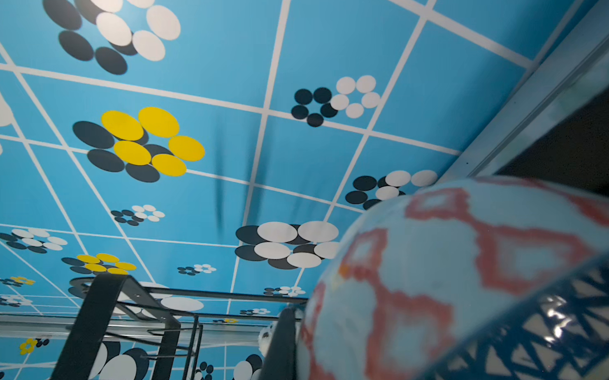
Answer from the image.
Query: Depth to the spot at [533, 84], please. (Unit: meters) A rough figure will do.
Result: 0.19m
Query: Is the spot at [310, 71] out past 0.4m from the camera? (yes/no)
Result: no
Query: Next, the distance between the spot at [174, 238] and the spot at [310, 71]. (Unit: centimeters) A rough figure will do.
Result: 31cm
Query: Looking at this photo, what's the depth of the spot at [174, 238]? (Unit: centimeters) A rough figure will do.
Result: 40cm
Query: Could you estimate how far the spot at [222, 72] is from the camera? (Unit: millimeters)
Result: 192mm
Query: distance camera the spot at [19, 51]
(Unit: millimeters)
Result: 177mm
